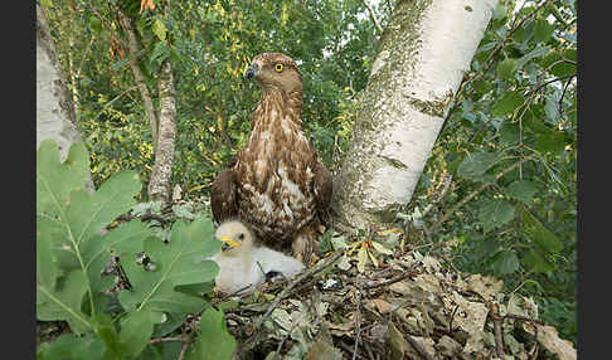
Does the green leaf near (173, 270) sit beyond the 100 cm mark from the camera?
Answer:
No.
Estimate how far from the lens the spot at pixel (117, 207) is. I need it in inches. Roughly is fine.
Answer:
Maybe 19 in.
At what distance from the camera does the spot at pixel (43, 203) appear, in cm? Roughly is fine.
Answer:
It's 46 cm away.
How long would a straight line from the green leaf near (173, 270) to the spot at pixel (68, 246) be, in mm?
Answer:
Looks like 114 mm.
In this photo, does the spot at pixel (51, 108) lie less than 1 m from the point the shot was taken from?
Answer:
Yes.
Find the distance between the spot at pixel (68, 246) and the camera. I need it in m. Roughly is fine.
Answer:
0.46 m.
